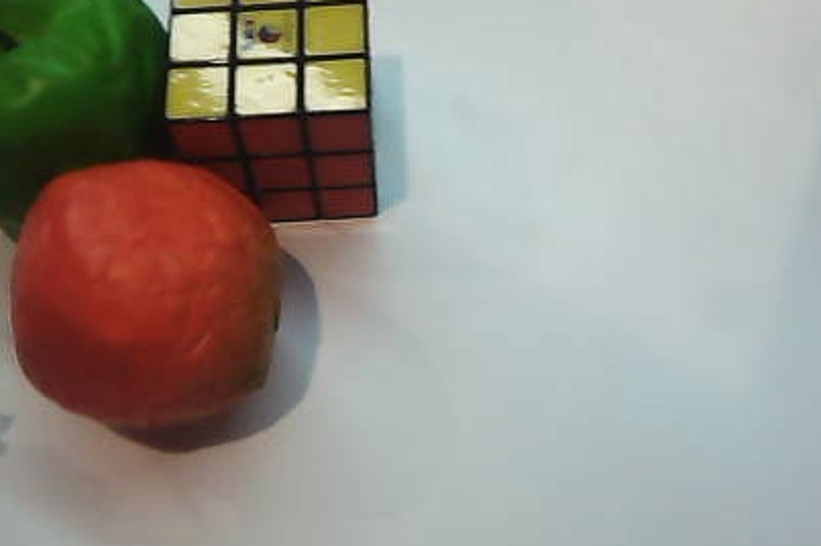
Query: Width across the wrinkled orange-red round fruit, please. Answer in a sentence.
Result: The breadth of the wrinkled orange-red round fruit is about 0.067 m.
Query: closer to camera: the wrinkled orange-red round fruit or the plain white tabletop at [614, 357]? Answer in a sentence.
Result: The nearer to the camera, of the wrinkled orange-red round fruit and the plain white tabletop, is the wrinkled orange-red round fruit.
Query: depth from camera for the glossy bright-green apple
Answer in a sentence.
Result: From where the picture was taken, the glossy bright-green apple is about 0.244 m away.
